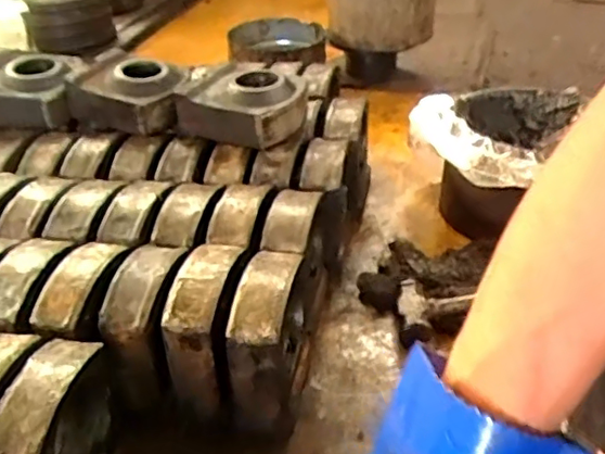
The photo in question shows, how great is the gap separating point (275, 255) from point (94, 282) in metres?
0.225

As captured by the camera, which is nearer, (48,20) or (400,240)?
(400,240)

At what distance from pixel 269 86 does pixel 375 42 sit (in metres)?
0.737

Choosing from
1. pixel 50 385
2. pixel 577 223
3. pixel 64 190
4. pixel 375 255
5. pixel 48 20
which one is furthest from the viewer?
pixel 48 20

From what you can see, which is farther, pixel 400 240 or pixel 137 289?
pixel 400 240

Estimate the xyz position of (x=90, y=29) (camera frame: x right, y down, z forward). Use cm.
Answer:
(-72.0, -66.7, 215.6)

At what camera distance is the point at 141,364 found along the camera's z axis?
0.740 m

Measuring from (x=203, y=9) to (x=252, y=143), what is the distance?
6.452ft

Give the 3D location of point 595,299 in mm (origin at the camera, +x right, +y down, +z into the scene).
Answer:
(139, 34, 307)

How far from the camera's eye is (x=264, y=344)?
0.690 metres

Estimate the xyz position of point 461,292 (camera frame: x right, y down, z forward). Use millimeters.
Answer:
(234, 97, 947)

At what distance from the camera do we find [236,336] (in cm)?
69.1

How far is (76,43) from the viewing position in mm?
2196

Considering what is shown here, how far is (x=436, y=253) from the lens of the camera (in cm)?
110.4

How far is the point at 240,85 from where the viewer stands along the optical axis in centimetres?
107.8

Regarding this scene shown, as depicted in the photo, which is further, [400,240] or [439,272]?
[400,240]

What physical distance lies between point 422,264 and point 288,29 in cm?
113.1

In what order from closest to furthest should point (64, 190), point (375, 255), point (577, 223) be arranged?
point (577, 223), point (64, 190), point (375, 255)

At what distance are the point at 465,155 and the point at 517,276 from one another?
0.730 m

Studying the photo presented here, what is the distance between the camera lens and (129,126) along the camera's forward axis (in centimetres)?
117.6

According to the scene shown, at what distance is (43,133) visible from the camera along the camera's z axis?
3.694 ft

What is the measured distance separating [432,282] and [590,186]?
0.675m

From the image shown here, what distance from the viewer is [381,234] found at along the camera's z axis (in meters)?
1.170
